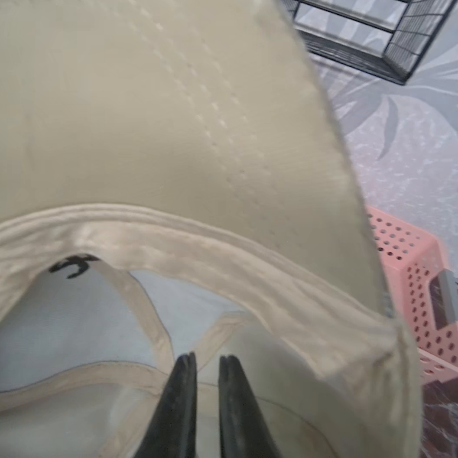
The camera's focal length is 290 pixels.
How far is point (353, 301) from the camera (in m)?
0.08
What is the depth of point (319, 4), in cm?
41.0
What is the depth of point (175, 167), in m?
0.08
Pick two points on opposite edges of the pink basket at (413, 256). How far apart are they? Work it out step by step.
True size: about 21.1 cm
Edges: (403, 222), (450, 378)
Apparent size = sqrt((450 - 403)^2 + (378 - 222)^2) = 163 px
